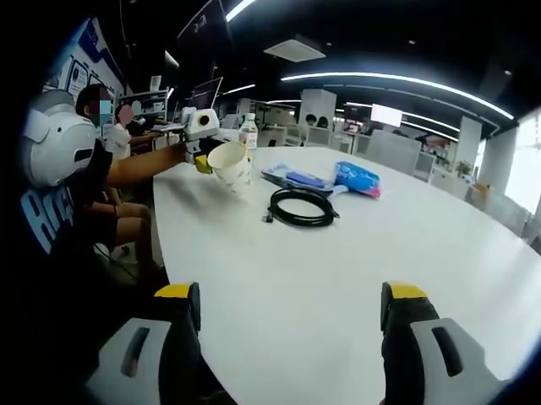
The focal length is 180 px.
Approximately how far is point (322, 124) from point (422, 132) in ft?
10.302

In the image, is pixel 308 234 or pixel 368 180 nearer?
pixel 308 234

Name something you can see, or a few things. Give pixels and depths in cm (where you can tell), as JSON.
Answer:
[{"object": "flat blue packet", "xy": [292, 178]}, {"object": "white table", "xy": [355, 253], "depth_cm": 23.8}, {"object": "coiled black cable", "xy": [300, 207]}, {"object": "water bottle", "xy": [247, 132]}, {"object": "cup", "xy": [230, 164]}, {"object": "blue plastic bag", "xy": [355, 178], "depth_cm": 45.0}]

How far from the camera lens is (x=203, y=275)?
0.172m

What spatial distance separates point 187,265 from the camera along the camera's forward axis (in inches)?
7.06

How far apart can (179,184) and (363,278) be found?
426mm

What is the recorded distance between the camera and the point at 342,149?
306.2 centimetres

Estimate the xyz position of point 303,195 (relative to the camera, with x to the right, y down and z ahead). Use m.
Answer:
(0.050, -0.018, 0.382)

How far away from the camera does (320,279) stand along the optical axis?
0.625 feet

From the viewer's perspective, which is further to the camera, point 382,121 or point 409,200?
point 382,121

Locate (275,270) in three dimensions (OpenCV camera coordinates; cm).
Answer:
(-0.5, 7.8, 19.8)

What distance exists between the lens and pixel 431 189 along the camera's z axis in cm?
75.2

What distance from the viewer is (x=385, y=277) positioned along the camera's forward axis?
0.641ft

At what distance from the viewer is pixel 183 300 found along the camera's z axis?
7.2cm

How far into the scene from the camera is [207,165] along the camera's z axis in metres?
0.281

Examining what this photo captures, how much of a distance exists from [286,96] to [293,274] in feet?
18.216

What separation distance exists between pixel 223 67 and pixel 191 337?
5432mm

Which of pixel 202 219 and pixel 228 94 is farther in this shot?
pixel 228 94
